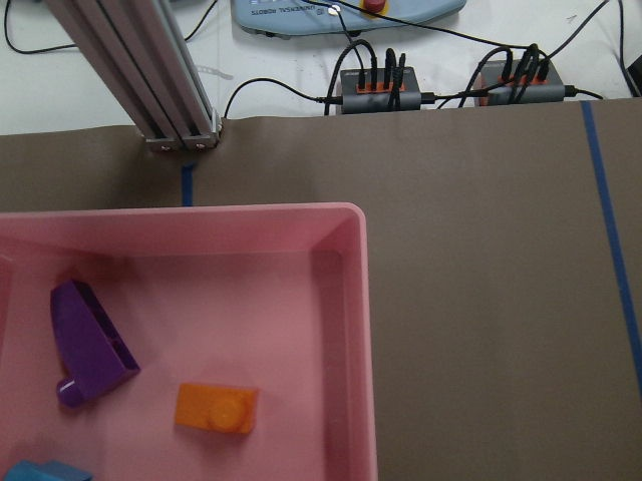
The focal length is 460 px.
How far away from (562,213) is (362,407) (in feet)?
0.903

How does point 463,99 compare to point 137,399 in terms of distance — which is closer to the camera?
point 137,399

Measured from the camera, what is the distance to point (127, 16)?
0.285 meters

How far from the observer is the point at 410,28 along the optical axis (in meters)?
0.615

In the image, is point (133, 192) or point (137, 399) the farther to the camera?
point (133, 192)

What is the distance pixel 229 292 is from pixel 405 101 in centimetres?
30.8

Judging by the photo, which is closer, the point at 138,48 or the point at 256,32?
the point at 138,48

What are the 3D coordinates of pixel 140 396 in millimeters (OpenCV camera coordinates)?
(-155, 135, 396)

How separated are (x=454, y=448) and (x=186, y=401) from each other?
0.740ft

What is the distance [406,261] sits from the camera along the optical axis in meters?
0.429

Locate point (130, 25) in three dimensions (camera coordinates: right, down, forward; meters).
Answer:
(-0.121, -0.135, 0.292)

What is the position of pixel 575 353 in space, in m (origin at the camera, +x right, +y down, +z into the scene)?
(0.224, 0.101, 0.409)

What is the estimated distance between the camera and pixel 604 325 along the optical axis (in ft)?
1.363

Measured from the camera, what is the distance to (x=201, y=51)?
0.610 meters

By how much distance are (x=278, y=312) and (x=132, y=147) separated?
217 mm

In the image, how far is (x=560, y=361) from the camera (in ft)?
1.337

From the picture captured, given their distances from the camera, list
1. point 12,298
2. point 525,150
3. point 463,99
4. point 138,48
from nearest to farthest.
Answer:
point 138,48
point 12,298
point 525,150
point 463,99

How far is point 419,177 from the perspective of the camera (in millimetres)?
451

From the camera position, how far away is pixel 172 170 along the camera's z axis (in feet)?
1.475

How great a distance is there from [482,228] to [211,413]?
0.943 ft

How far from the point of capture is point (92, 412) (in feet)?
1.288

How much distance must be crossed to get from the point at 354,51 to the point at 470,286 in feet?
1.152

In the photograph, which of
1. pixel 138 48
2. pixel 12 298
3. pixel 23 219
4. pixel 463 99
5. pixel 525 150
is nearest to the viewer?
pixel 138 48
